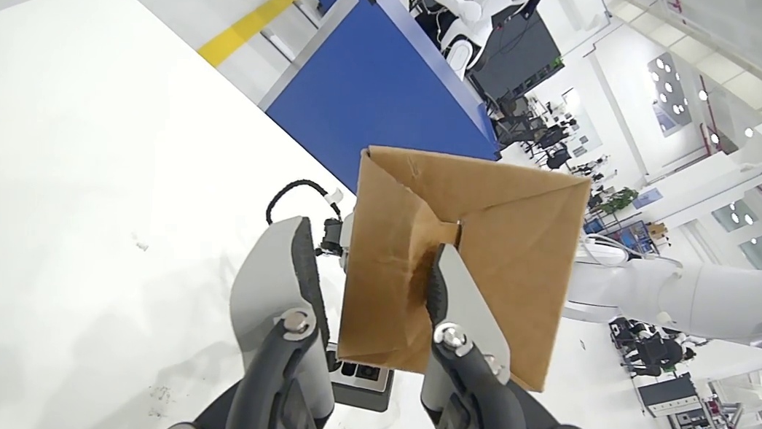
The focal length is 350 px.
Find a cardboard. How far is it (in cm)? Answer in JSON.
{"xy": [514, 222], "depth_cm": 12.4}
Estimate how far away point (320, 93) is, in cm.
99.6
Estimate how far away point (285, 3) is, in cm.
230.6
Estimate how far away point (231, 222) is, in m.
0.39
